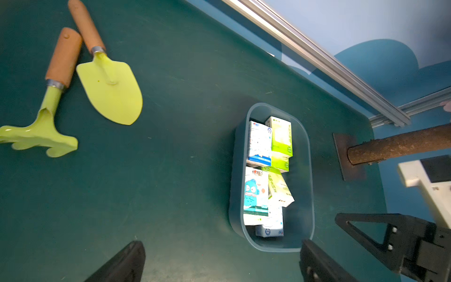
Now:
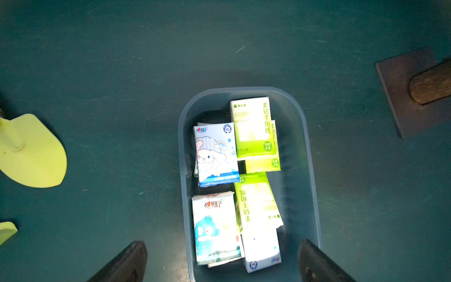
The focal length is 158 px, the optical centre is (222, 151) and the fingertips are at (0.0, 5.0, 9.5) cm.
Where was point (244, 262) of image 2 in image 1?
[261, 228]
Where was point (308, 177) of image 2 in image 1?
[308, 179]
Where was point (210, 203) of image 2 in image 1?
[255, 171]
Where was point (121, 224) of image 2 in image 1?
[171, 176]
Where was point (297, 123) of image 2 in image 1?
[304, 145]
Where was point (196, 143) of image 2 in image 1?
[251, 131]
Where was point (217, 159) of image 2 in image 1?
[261, 145]
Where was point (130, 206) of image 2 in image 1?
[181, 164]
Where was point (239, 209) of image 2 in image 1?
[268, 184]
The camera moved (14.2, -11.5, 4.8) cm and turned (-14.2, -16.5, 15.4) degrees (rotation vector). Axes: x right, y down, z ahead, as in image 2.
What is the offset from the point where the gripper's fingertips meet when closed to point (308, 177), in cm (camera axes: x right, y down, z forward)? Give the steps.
Match in image 1: (308, 179)
Lens distortion: small
Corrected for the turn = (308, 179) rotated by (14.2, 16.5, -15.4) degrees = (381, 105)
Disparity in x = 381 - 308 = 73 px
Pixels from centre = 381 - 222 = 159 px
Depth = (focal length * move right - pixels from centre * move ahead) / disparity = (158 * 14.2 - 159 * 4.8) / 73 = (2243.6 - 763.2) / 73 = 1480.4 / 73 = 20.3 cm
Right of the camera ≈ 11.1 cm
Down from the camera ≈ 3.1 cm
From the fingertips = (right, down, depth) - fingertips = (11.1, 3.1, 20.3) - (0.0, 5.0, 9.5) = (11.1, -1.9, 10.8) cm
If I closed now, would that point be between the fingertips? no
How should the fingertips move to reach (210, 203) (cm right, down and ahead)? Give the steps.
Match in image 1: (255, 171)
Lens distortion: small
Corrected for the turn = (255, 171) rotated by (14.2, 16.5, -15.4) degrees = (306, 115)
Disparity in x = 306 - 210 = 96 px
Pixels from centre = 306 - 222 = 84 px
Depth = (focal length * move right - pixels from centre * move ahead) / disparity = (158 * 14.2 - 84 * 4.8) / 96 = (2243.6 - 403.2) / 96 = 1840.4 / 96 = 19.2 cm
Right of the camera ≈ -1.5 cm
Down from the camera ≈ 5.9 cm
From the fingertips = (right, down, depth) - fingertips = (-1.5, 5.9, 19.2) - (0.0, 5.0, 9.5) = (-1.5, 0.9, 9.7) cm
If I closed now, would that point be between the fingertips? no
